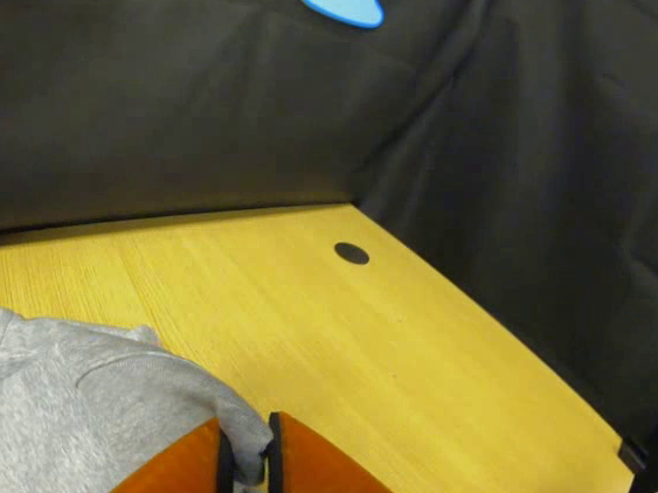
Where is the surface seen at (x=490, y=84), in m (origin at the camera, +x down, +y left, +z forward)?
(-0.297, -0.276, 0.523)

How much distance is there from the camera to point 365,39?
0.40 m

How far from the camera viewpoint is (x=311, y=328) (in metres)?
0.35

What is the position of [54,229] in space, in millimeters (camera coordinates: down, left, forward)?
(-25, 289, 321)

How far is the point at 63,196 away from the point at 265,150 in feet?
0.75

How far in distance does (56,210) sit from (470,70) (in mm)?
624

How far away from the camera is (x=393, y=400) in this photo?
0.996 ft

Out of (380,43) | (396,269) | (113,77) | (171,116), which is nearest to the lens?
(113,77)

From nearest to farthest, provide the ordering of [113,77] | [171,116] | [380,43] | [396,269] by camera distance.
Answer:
[113,77] < [171,116] < [380,43] < [396,269]

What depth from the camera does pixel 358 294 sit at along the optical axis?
429 mm

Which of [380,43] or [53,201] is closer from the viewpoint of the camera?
[53,201]

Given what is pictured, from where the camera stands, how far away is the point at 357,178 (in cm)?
56.2

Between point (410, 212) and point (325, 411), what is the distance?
487mm

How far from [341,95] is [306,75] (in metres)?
0.06

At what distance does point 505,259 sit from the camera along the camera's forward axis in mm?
595

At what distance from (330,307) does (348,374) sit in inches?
3.73

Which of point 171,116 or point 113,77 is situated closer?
point 113,77

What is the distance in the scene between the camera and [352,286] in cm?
43.9

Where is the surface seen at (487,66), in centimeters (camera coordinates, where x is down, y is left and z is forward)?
(-33.2, -27.5, 51.1)

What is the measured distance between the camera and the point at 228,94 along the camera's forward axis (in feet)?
1.12

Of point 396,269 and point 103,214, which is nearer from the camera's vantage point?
point 103,214

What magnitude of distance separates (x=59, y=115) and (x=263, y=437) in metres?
0.32

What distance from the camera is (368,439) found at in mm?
255
